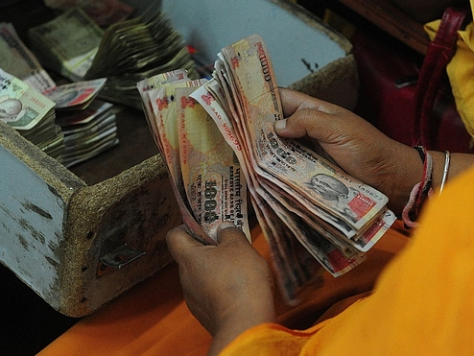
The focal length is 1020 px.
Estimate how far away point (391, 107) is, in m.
0.963
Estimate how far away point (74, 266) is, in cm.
74.4
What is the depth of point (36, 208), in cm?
74.5
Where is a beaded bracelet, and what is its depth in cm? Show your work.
Location: (419, 191)
Opposite edges: (409, 227), (427, 151)
Apparent size = √((427 − 409)² + (227 − 151)²) = 78 px
Real size ≈ 6.0 cm
Depth = focal length × real size ÷ apparent size = 1020 × 6.0 ÷ 78 = 78.5 cm
